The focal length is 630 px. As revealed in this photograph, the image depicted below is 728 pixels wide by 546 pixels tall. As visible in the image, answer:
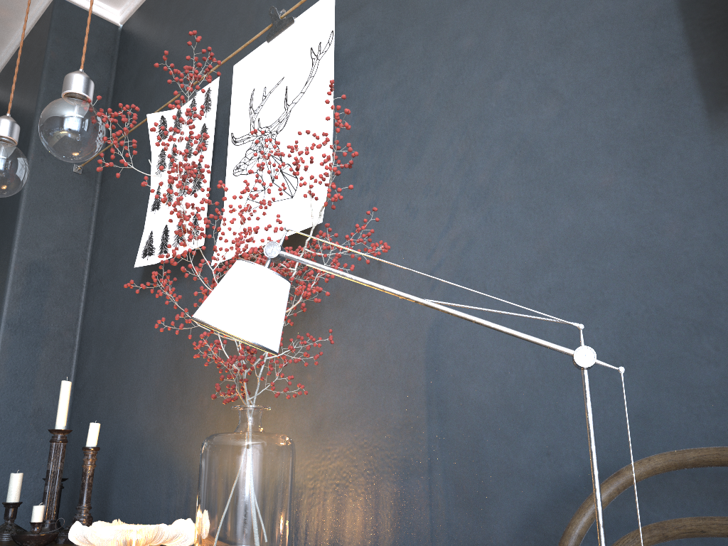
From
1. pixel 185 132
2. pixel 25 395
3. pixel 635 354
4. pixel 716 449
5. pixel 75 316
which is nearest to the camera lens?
pixel 716 449

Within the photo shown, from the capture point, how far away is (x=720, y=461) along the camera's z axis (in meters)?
0.77

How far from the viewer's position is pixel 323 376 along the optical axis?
4.81ft

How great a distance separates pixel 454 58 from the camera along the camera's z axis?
54.1 inches

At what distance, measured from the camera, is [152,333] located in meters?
2.13

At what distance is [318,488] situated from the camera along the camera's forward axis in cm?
140

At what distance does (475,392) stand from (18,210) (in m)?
2.17

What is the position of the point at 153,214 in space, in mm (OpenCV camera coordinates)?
(-699, -228, 2091)

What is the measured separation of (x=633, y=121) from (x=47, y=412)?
2.32 metres

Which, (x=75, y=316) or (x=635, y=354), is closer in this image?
(x=635, y=354)

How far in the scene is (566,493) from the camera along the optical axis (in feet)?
3.27

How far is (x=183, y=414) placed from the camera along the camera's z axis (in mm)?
1883

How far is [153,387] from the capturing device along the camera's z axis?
205cm

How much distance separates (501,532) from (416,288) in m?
0.49

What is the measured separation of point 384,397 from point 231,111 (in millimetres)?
1014

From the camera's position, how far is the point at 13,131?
1305 millimetres

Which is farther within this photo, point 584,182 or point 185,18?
point 185,18

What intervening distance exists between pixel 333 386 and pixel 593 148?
29.4 inches

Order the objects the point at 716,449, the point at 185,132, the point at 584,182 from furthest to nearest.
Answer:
the point at 185,132, the point at 584,182, the point at 716,449

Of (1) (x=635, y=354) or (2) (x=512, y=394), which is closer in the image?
(1) (x=635, y=354)

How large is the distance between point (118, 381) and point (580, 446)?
1.75 m

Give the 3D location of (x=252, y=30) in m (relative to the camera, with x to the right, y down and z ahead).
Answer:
(-0.36, -0.83, 2.07)

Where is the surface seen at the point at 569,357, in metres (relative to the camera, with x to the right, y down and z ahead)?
(0.34, 0.12, 1.04)
